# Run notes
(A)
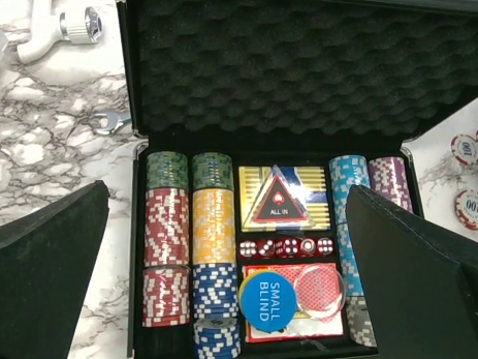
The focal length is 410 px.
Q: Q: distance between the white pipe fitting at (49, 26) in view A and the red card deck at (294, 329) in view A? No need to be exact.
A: Straight line: 392 mm.
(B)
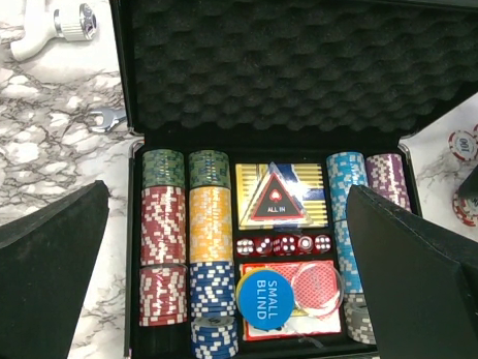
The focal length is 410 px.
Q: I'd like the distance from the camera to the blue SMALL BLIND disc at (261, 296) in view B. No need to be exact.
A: Approximately 356 mm.
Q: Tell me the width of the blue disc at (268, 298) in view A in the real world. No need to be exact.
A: 51 mm wide.
